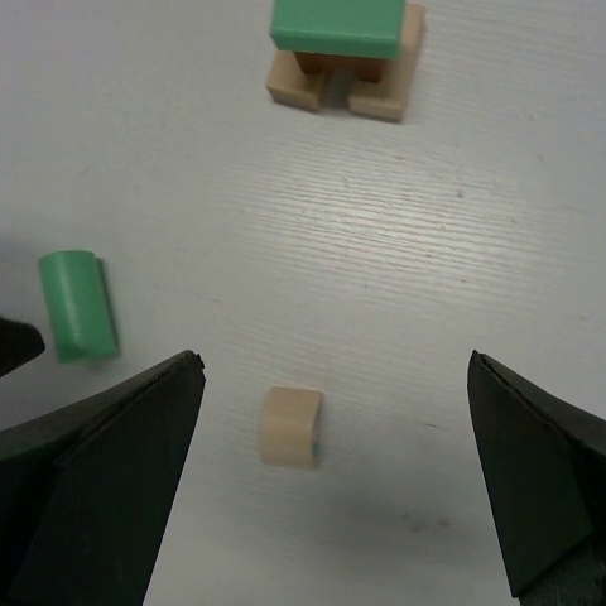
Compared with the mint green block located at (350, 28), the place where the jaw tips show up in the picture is lower.
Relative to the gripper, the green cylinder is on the left.
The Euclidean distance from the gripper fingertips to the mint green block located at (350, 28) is 16.1 centimeters.
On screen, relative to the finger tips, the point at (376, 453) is lower.
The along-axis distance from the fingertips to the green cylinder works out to 10.0 centimeters.
